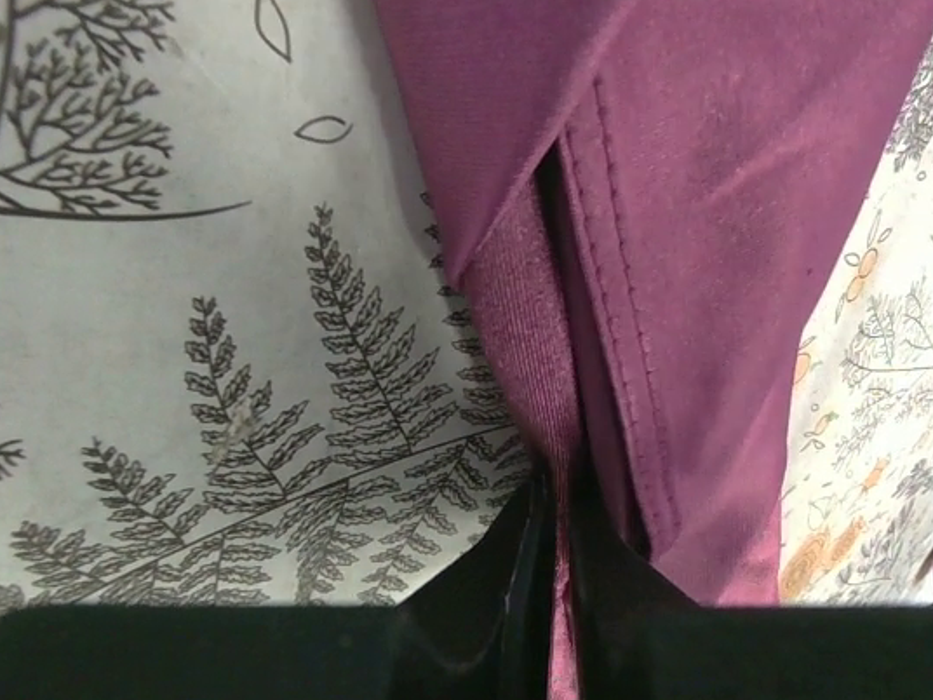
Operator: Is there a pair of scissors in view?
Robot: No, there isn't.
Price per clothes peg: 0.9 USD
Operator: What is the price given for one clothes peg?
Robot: 0.9 USD
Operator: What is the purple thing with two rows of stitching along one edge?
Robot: It is a piece of soft fabric, probably a garment.
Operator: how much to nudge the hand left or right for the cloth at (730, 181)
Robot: For the cloth at (730, 181): 3.2 cm right.
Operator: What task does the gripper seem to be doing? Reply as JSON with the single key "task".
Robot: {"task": "handling or folding a piece of fabric"}
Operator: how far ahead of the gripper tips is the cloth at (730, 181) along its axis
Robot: Approximately 3.7 cm.
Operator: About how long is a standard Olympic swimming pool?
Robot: 50 metres
